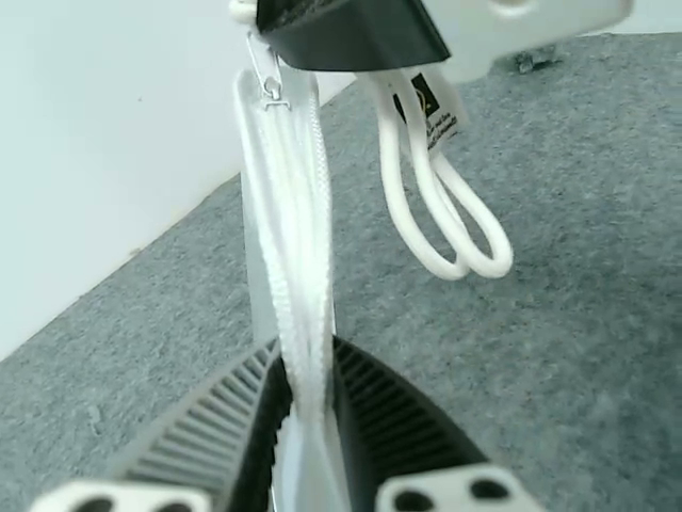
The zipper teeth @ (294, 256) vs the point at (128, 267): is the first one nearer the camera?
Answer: Yes.
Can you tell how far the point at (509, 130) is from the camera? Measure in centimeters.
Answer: 41.6 cm.
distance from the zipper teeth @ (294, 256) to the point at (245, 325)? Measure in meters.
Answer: 0.229 m.
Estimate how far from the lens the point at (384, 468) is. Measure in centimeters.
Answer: 8.0 cm.
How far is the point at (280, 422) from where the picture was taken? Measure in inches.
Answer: 4.1 in.
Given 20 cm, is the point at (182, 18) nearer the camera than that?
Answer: No.
